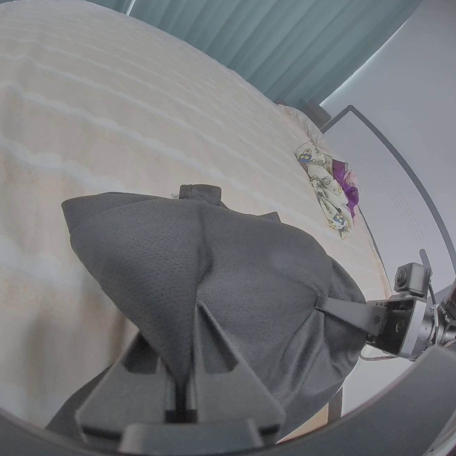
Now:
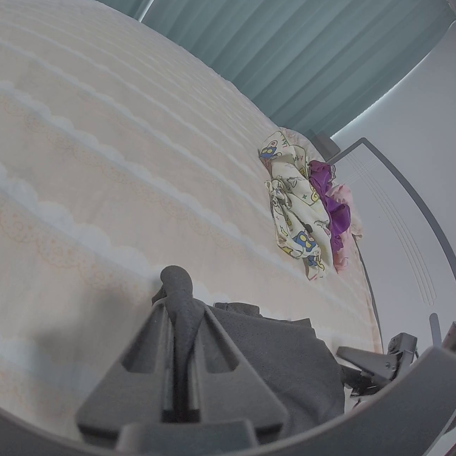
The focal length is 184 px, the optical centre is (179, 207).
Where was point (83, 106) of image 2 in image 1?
[255, 177]
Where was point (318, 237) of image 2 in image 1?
[344, 214]
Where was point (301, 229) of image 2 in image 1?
[336, 212]
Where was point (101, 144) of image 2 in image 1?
[278, 203]
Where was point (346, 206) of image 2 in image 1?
[355, 189]
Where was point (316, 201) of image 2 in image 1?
[340, 191]
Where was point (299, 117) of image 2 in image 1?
[290, 89]
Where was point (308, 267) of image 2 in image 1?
[341, 232]
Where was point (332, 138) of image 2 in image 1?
[321, 105]
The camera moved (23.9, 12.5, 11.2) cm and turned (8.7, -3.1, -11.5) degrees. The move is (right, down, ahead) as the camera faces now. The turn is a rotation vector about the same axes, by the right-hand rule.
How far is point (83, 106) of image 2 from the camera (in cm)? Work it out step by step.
Match in image 1: (255, 177)
Lens distortion: too large to triangulate
Depth by eye ≈ 16.3 cm
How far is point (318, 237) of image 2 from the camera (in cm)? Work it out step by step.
Match in image 1: (344, 214)
Lens distortion: too large to triangulate
Depth by eye ≈ 25.6 cm
